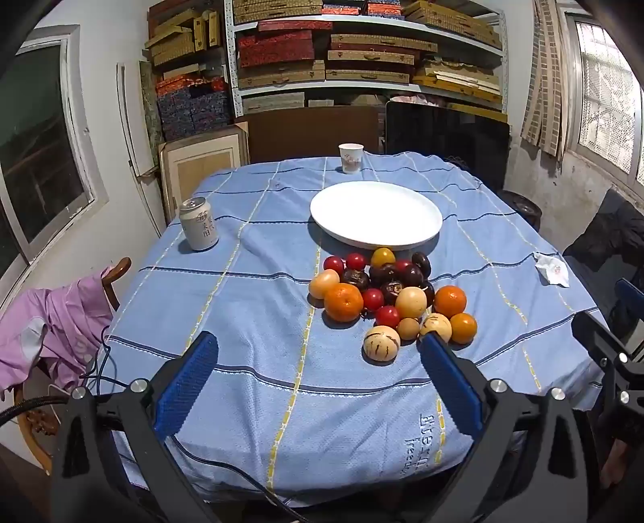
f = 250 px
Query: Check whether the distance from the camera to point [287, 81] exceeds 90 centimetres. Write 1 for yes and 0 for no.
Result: 1
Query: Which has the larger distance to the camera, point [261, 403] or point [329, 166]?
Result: Point [329, 166].
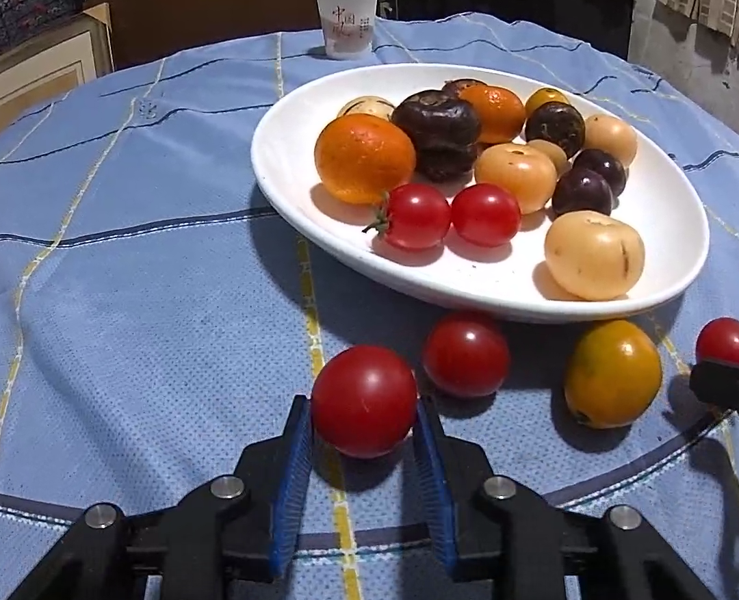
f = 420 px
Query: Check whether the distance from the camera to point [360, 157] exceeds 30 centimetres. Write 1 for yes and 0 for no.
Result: 0
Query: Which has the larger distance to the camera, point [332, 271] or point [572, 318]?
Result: Point [332, 271].
